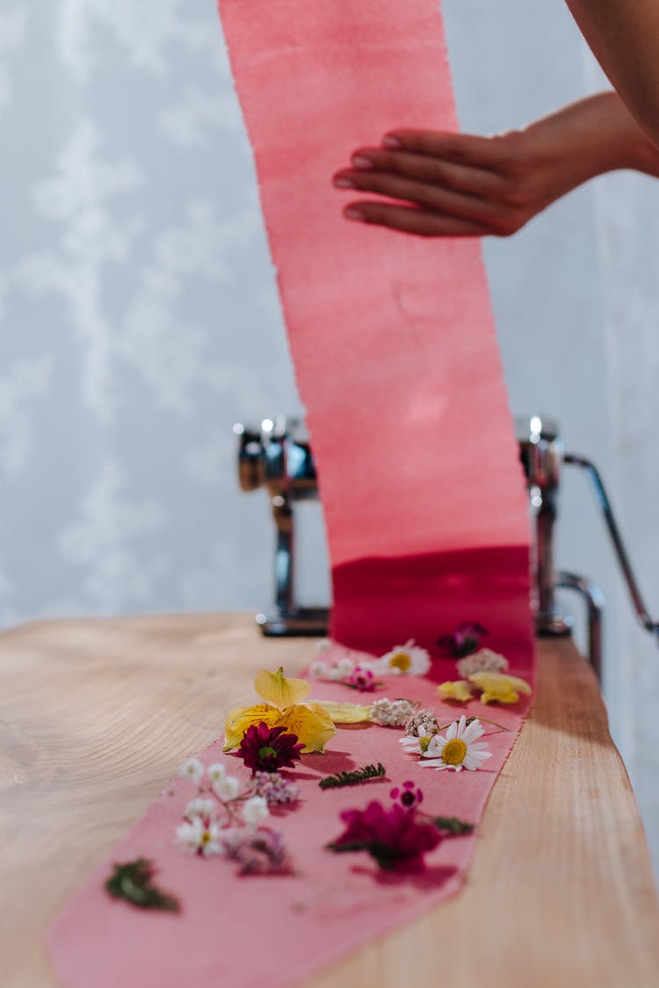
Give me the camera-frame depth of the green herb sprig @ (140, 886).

Around 66.9 cm

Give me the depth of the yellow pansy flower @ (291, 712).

Around 85.0 cm

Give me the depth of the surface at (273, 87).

Around 116.3 cm

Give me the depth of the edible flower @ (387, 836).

Around 69.4 cm

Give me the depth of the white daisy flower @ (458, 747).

Around 81.9 cm

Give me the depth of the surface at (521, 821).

Around 74.1 cm

